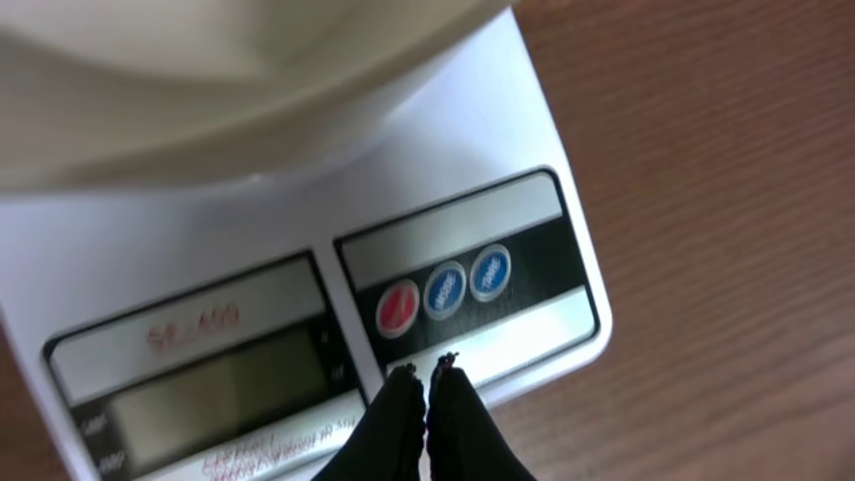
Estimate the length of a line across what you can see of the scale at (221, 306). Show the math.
Physical size: about 15.1 cm
Opposite edges: (30, 385), (573, 183)
Apparent size = sqrt((573 - 30)^2 + (385 - 183)^2) = 579 px
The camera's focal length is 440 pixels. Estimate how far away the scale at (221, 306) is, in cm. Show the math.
Depth = focal length * physical size / apparent size = 440 * 15.1 / 579 = 11.5 cm
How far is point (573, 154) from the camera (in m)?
0.153
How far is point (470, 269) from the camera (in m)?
0.124
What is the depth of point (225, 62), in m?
0.113
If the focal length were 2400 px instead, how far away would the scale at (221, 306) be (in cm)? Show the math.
Depth = focal length * physical size / apparent size = 2400 * 15.1 / 579 = 62.6 cm
